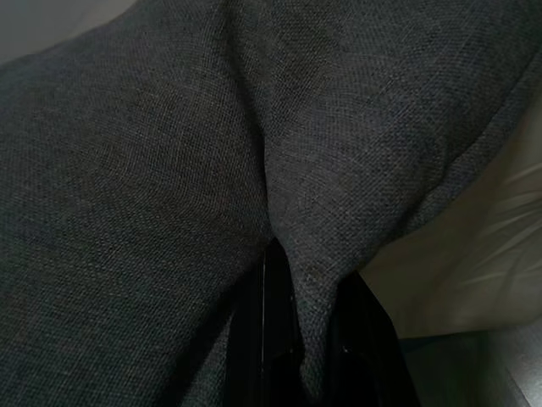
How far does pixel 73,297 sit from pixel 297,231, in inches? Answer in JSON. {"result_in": 2.0}
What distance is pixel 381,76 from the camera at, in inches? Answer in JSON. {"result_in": 3.2}
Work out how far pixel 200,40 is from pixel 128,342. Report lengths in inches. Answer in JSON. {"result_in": 3.2}
